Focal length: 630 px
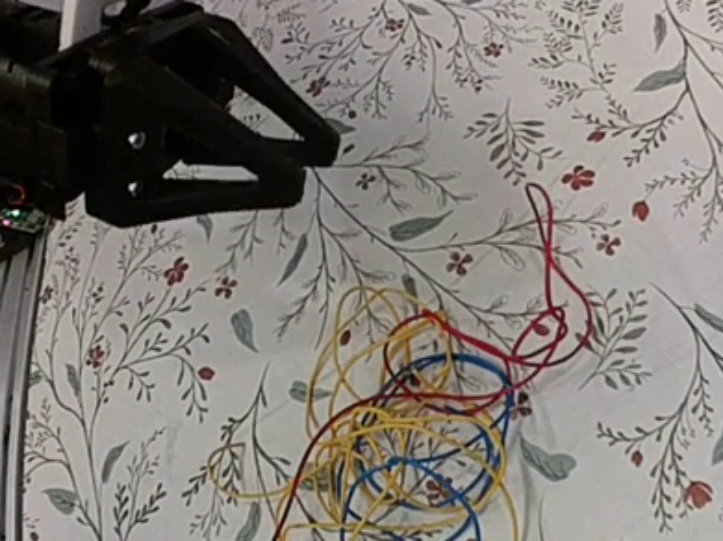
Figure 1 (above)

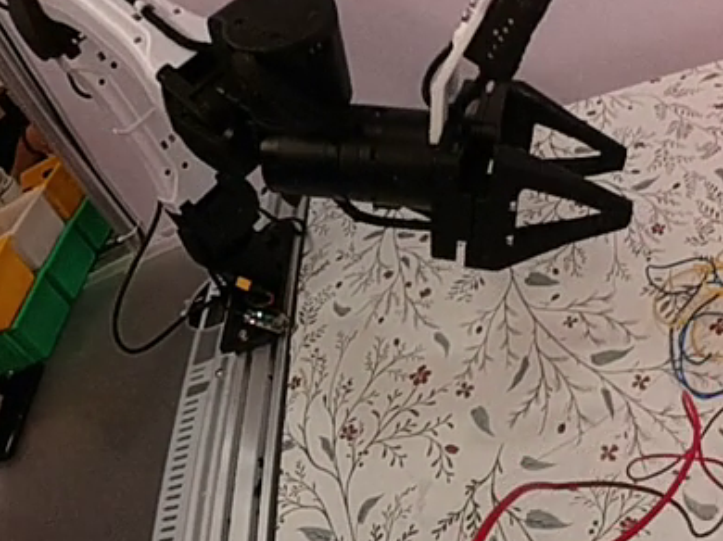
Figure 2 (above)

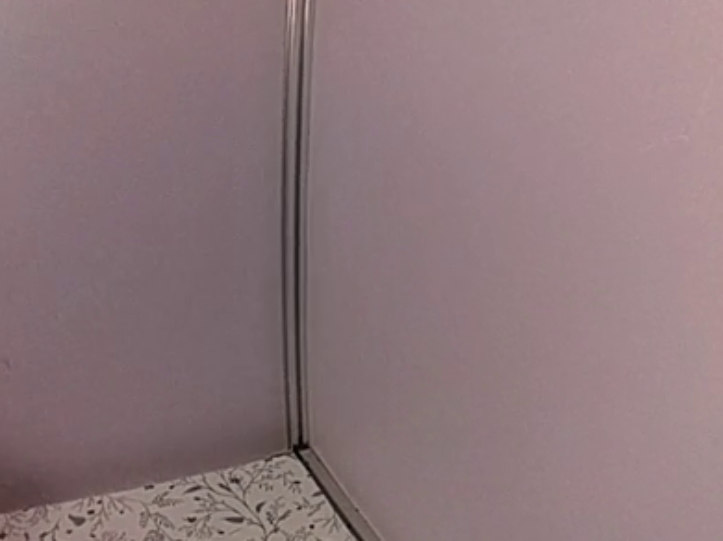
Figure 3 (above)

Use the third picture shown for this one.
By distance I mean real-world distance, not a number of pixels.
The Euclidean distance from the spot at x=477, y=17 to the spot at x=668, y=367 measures 321 millimetres.
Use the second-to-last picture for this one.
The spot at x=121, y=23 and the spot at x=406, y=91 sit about 471 millimetres from each other.
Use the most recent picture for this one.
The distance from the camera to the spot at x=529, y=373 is 484 millimetres.
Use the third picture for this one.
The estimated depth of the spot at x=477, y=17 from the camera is 495 millimetres.
